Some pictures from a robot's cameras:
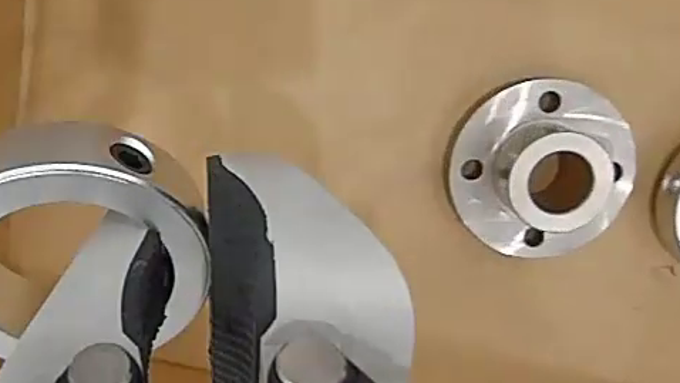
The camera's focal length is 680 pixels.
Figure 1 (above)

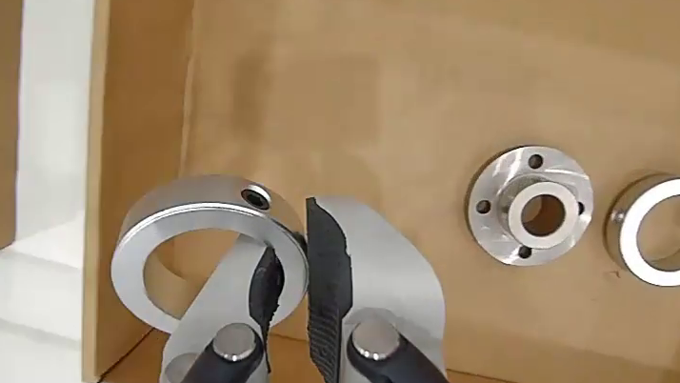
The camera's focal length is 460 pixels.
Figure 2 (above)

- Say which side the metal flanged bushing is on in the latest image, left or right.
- right
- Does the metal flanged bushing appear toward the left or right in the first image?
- right
